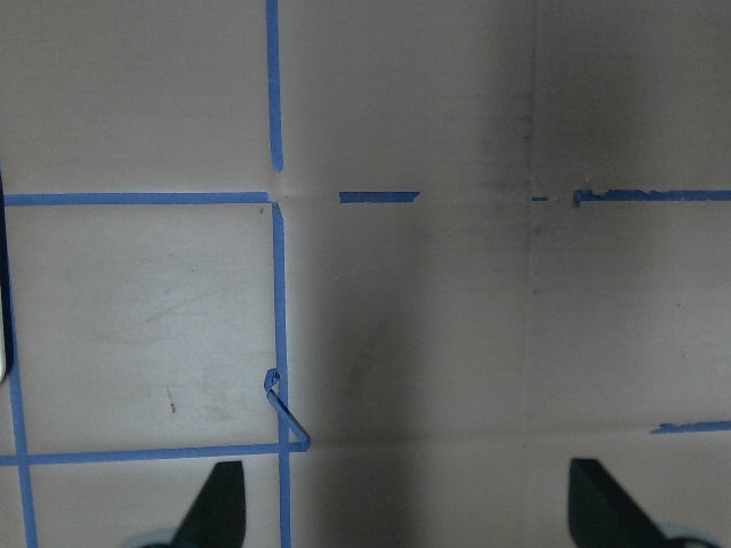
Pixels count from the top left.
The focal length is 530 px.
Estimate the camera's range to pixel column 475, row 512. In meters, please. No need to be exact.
roughly 0.54 m

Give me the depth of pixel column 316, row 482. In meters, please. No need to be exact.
roughly 0.52 m

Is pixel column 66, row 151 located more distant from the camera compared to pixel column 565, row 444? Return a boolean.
false

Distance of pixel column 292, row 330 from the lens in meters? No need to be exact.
roughly 0.50 m

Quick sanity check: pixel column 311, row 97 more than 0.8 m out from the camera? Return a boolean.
false

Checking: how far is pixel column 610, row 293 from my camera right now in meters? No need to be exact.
roughly 0.52 m

